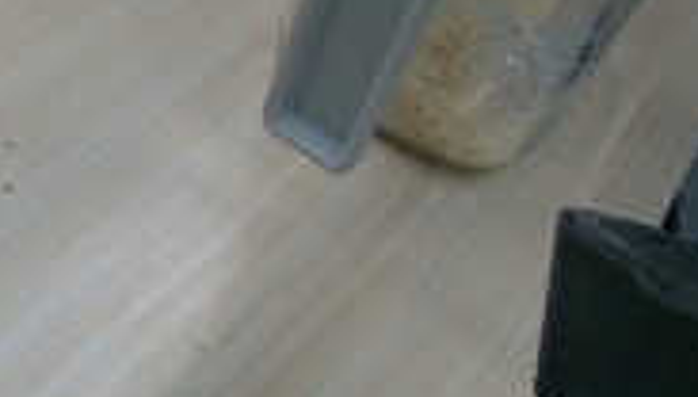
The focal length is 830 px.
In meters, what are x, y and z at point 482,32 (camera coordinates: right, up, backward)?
(0.026, 0.034, -0.180)

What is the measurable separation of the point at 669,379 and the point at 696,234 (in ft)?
3.715

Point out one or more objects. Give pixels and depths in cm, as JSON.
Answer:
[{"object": "jar", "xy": [501, 28], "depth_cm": 17.9}]

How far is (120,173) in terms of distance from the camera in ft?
0.598

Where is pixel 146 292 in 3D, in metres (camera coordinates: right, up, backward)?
(-0.042, -0.019, -0.167)

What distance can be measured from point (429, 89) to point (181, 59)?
0.064 m

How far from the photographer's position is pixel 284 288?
0.583 ft

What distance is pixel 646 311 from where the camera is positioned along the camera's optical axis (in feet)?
0.281

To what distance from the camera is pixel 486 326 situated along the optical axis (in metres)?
0.188

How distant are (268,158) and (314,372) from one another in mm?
56

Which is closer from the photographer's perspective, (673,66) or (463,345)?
(463,345)

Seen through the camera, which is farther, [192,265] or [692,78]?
[692,78]

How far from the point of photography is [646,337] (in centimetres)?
8.6

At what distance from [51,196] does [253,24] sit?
8.1cm

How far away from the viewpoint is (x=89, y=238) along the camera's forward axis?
170 mm

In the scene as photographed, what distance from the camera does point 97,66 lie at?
0.200 metres

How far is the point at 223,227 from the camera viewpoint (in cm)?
18.2

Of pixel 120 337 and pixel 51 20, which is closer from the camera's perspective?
pixel 120 337
